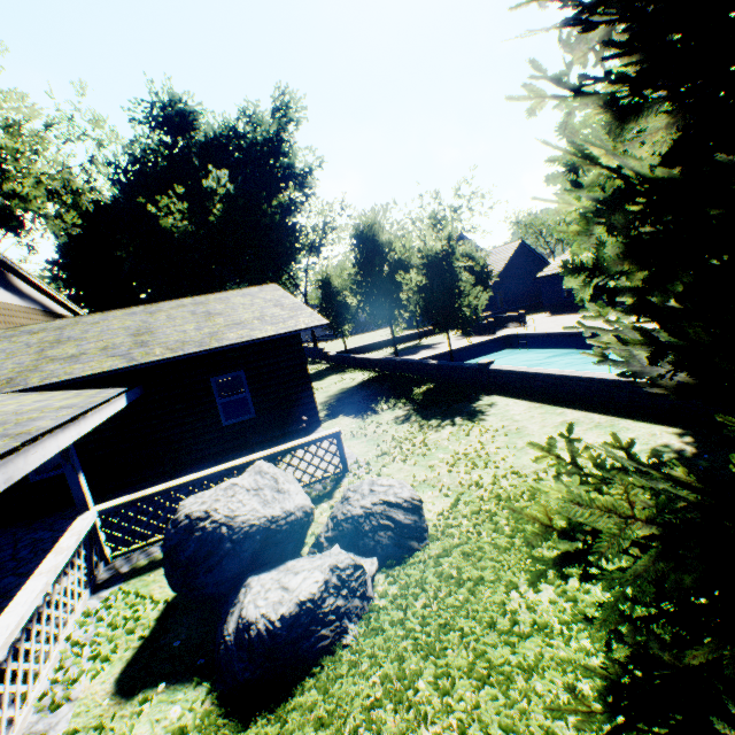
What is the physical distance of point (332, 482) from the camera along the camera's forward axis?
827 cm

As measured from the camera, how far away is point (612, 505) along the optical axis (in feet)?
5.19

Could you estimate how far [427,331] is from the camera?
1385 inches

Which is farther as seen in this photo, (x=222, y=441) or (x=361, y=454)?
(x=222, y=441)

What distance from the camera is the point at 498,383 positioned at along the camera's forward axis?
41.5ft

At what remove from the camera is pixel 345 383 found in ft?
66.8

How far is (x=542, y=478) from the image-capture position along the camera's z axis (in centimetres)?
656

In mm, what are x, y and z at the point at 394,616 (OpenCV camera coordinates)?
(319, 2939, 4344)

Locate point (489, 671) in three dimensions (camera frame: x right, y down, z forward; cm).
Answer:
(115, 287, 347)

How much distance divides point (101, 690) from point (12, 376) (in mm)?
8578

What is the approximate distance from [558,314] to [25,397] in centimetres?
3369

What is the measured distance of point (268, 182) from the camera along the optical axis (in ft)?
150

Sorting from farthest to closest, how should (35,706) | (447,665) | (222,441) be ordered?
(222,441)
(35,706)
(447,665)

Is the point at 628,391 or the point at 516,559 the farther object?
the point at 628,391

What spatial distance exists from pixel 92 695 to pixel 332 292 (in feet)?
87.5

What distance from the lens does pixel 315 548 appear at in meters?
5.87

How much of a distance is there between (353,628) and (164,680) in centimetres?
220

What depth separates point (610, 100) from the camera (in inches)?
105

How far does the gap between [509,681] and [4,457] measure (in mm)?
5320

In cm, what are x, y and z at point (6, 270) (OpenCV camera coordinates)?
(-1547, -416, 1574)

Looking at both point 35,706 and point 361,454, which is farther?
point 361,454

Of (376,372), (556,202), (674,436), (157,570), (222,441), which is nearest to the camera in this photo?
(556,202)

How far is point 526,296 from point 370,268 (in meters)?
29.4
